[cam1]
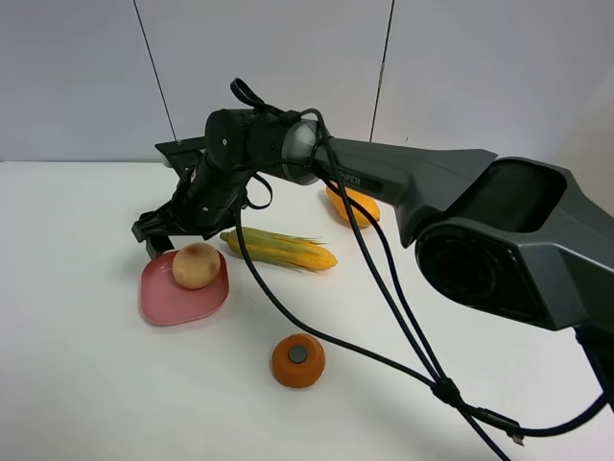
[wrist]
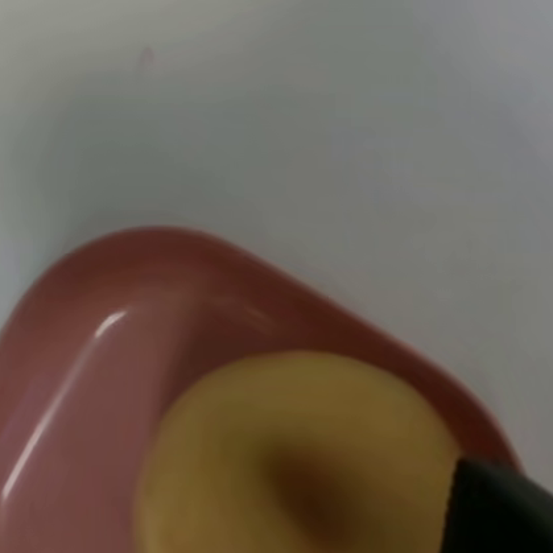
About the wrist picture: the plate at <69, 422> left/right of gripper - left
